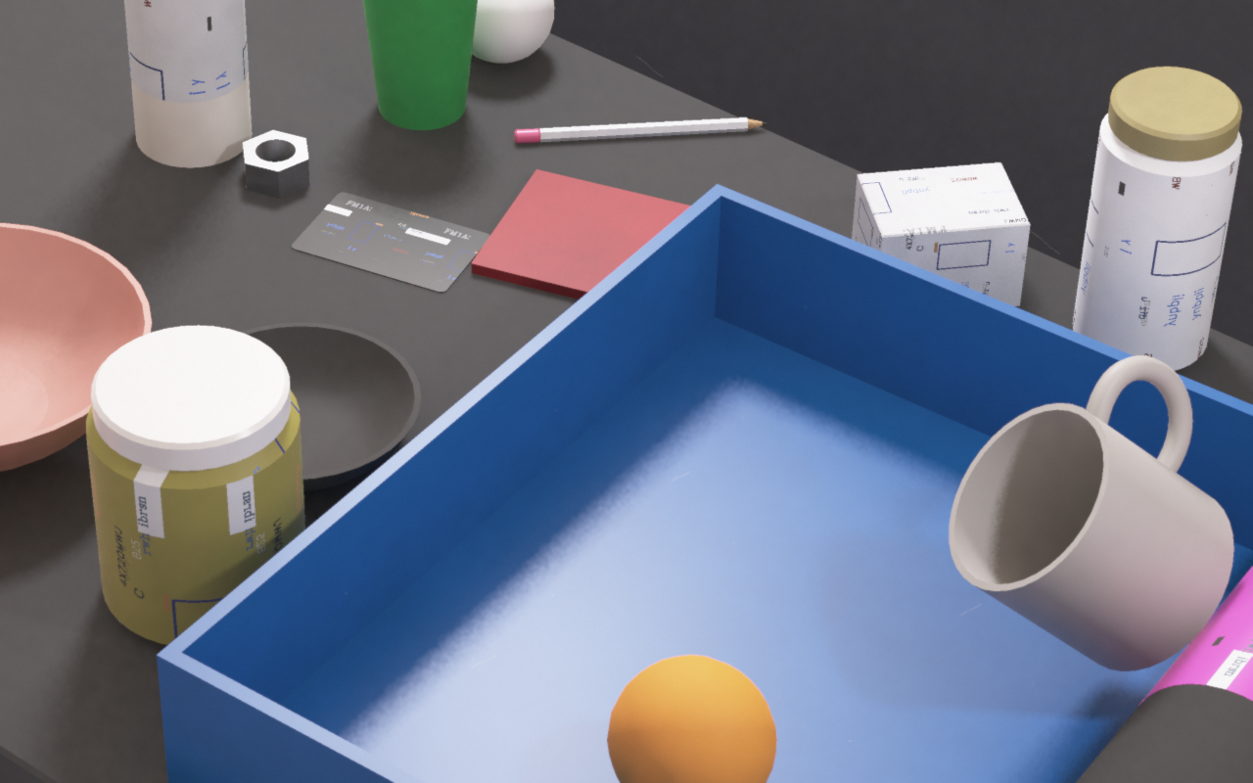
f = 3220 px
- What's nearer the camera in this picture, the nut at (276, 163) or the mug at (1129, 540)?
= mug
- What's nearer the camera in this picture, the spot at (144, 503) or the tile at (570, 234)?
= spot at (144, 503)
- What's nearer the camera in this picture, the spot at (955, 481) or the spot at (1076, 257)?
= spot at (955, 481)
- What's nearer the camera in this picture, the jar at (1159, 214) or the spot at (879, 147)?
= jar at (1159, 214)
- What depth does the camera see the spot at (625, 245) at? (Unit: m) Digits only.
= 1.60
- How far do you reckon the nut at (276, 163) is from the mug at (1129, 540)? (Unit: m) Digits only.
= 0.55
